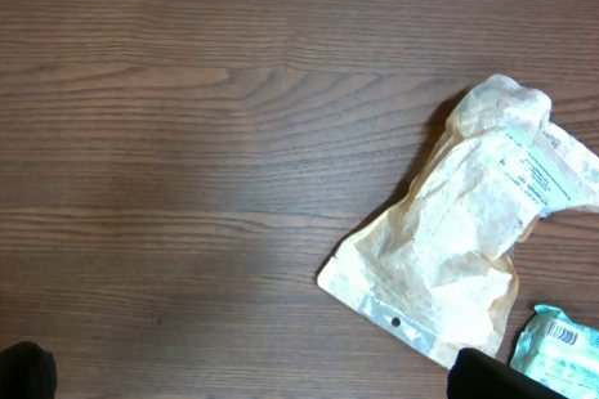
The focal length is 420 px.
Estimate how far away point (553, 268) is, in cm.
37.0
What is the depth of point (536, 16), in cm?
36.4
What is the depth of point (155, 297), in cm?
36.4
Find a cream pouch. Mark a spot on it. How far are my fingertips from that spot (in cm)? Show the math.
Where the fingertips would meet: at (243, 366), depth ~ 9.5 cm
Cream pouch: at (464, 231), depth ~ 32.8 cm
Ahead = object depth - fingertip depth = 32.8 - 9.5 = 23.3 cm
Right of the fingertips ~ 17.2 cm
Down from the fingertips ~ -2.4 cm
Straight-line distance = sqrt(ahead**2 + right**2 + down**2) = sqrt(23.3**2 + 17.2**2 + (-2.4)**2) = 29.1 cm
